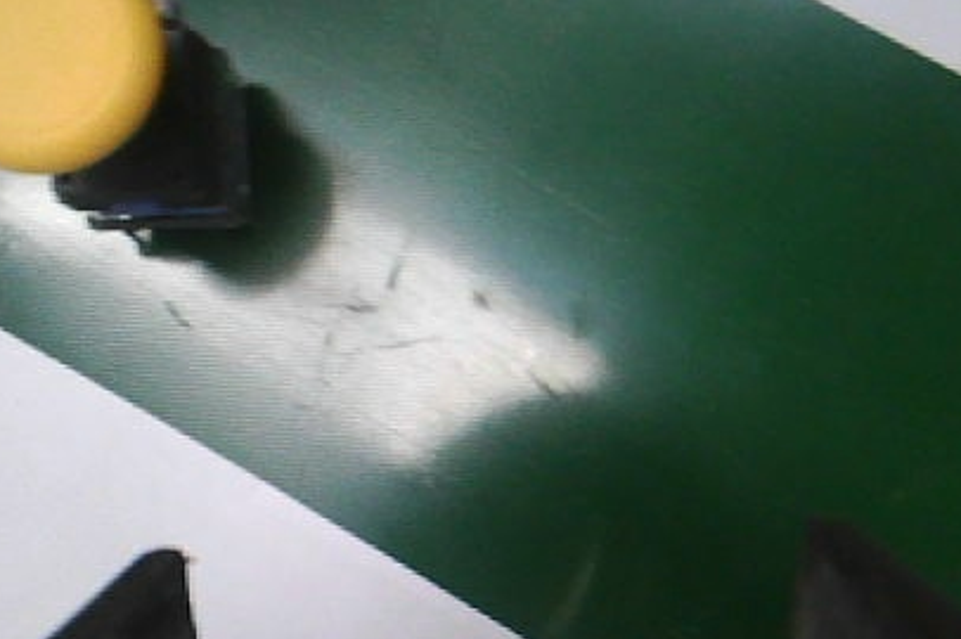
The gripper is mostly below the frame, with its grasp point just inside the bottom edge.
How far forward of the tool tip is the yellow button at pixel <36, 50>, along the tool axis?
About 7.7 cm.
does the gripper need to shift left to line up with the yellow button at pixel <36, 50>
Yes.
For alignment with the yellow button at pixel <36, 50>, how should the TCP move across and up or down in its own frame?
Left 7.0 cm, then up 4.6 cm.
